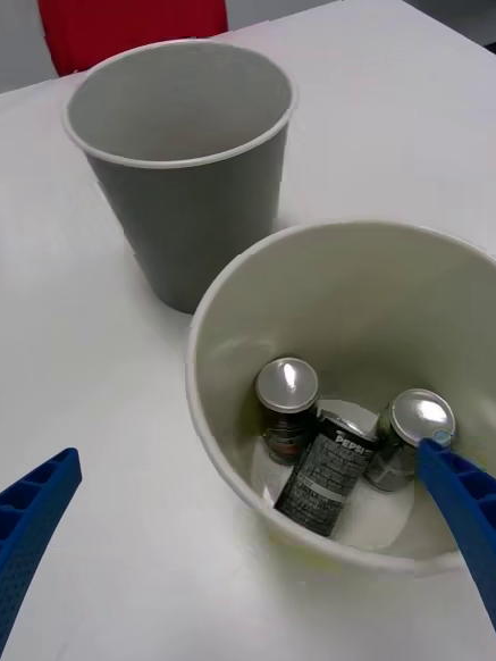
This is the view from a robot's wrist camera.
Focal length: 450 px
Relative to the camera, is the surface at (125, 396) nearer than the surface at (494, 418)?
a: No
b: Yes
a
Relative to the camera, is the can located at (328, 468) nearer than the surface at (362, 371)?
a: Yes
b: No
a
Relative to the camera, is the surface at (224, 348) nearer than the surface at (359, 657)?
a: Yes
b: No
a
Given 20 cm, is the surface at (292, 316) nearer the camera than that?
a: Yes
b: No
b
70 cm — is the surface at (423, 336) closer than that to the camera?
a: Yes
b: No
a
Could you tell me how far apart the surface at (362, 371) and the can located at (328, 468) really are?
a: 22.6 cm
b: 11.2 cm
b
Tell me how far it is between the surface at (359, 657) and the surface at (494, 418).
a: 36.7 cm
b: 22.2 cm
b
